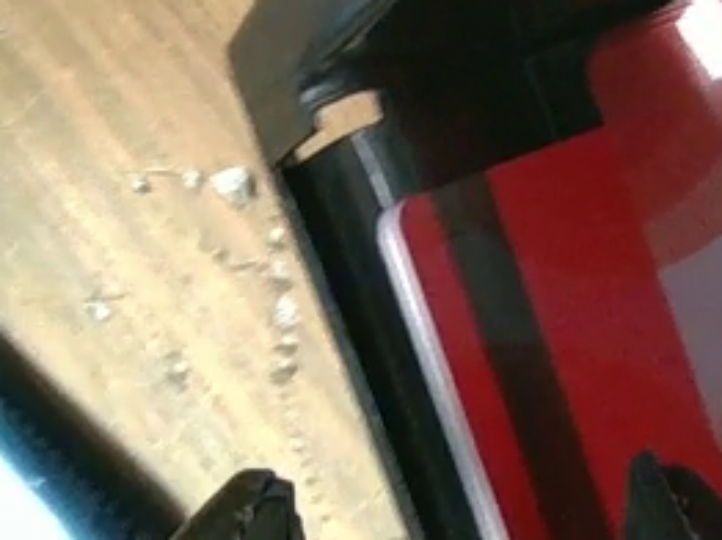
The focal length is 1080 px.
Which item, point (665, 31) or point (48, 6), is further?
point (48, 6)

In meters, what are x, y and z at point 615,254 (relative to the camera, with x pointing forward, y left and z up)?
(0.114, -0.027, 0.002)

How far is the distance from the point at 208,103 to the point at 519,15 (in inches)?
2.77

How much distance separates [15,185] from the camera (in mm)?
169

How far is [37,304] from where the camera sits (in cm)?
17.2

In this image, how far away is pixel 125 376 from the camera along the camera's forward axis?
0.168 meters

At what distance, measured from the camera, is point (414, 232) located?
0.093m

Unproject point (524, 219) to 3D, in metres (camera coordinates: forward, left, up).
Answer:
(0.104, -0.016, 0.005)

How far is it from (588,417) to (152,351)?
0.080 meters

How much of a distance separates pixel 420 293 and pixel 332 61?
0.021 m

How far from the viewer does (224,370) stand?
0.532ft

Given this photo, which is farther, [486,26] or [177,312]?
[177,312]

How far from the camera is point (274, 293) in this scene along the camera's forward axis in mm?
157

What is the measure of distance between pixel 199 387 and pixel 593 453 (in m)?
0.075

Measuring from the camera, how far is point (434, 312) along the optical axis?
0.093 meters

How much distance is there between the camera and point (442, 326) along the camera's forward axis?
93 mm

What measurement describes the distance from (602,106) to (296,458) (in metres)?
0.072

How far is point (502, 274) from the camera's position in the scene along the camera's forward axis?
0.328ft

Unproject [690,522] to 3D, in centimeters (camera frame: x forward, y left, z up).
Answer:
(8.1, -2.5, -1.9)
